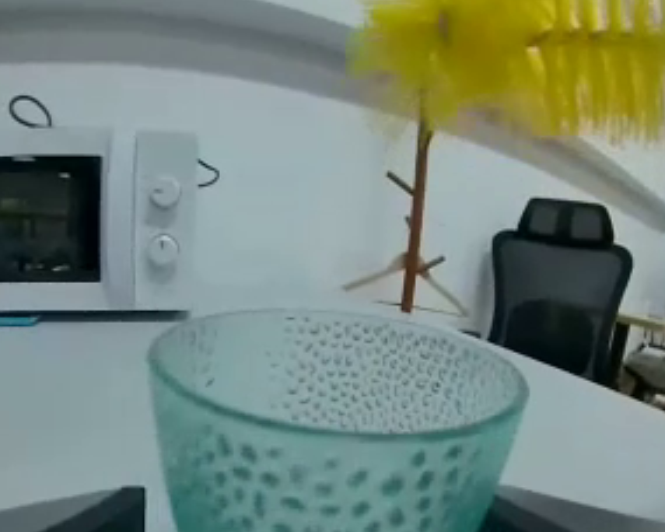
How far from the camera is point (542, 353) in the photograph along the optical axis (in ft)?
3.837

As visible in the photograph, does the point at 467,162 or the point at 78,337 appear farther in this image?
the point at 467,162

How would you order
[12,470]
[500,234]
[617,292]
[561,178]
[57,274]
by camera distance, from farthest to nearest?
[561,178] → [500,234] → [617,292] → [57,274] → [12,470]

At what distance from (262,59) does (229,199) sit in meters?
0.422

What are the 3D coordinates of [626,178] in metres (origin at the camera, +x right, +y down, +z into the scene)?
(1.713, -0.559, 1.756)

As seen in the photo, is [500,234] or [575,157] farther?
[575,157]

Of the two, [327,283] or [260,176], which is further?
[327,283]

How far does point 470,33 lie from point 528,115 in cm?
2.3

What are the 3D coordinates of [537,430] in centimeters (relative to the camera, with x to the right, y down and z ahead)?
(15.7, 11.9, 22.8)

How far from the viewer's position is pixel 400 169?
1.159m

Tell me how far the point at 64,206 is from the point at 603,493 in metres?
0.577

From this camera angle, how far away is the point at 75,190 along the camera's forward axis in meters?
0.377

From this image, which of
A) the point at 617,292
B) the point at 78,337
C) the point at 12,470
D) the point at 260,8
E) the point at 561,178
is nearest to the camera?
the point at 12,470

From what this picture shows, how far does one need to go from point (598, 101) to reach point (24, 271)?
530 mm

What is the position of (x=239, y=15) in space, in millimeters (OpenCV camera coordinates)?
(-235, -677, 840)

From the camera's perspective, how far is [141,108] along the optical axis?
0.814 meters

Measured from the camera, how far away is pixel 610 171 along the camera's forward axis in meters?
1.699

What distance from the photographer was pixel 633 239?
1989 millimetres

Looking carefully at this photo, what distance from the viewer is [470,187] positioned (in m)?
1.292

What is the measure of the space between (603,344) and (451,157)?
846 mm

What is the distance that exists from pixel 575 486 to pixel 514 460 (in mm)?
40

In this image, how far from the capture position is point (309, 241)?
103.3 centimetres

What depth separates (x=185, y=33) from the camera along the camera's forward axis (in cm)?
84.7
